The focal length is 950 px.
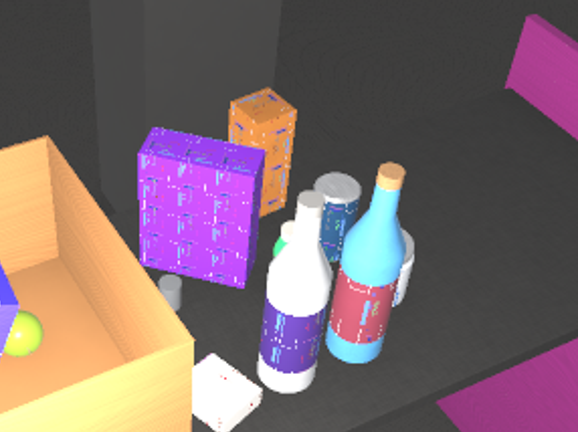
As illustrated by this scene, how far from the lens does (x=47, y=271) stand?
134.9 cm

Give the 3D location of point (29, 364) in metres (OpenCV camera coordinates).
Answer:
(-0.343, 0.195, 1.221)

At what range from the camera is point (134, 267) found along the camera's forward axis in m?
1.081

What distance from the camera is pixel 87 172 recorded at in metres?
2.864

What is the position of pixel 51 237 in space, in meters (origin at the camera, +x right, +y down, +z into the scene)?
(-0.341, 0.029, 1.343)

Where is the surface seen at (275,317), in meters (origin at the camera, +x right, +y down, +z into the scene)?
(-0.016, 0.123, 1.150)

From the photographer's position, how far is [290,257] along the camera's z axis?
110.2cm

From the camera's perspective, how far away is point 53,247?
4.453 feet

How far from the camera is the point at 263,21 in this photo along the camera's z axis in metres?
2.314

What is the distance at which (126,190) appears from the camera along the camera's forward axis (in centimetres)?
259.6

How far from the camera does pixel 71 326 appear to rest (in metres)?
1.277

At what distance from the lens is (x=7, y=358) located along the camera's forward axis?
122.4cm
